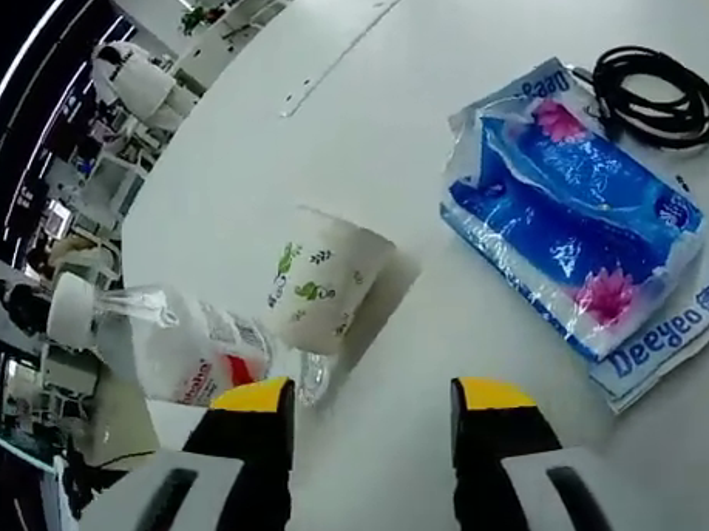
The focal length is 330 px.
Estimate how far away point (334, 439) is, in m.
0.187
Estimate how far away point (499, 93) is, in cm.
20.0
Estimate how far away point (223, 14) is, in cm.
252.4
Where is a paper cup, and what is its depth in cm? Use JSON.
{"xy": [326, 280], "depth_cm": 17.7}
